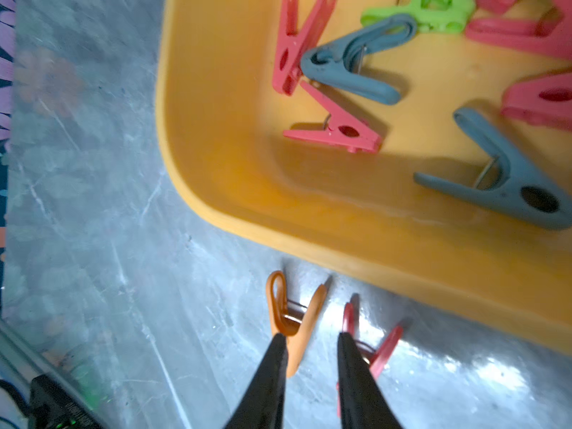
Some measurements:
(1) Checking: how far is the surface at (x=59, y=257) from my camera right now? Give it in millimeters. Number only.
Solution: 302
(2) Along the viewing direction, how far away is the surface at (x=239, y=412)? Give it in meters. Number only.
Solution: 0.065
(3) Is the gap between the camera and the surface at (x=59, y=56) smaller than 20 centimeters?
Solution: No.
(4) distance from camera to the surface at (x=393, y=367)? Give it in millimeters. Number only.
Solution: 122
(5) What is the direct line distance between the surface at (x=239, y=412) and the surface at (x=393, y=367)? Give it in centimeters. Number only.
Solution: 9.3
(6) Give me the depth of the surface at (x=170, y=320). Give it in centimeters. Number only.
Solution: 20.9
